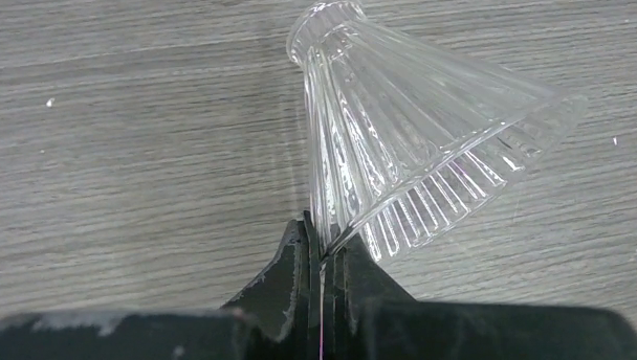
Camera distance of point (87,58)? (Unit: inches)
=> 6.8 in.
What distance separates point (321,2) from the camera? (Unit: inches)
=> 7.1 in.
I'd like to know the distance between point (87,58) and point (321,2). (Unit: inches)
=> 3.6 in.
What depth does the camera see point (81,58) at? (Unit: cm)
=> 17.3 cm.
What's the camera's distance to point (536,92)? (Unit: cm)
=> 19.0 cm.
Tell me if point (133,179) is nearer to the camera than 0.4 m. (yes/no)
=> Yes.
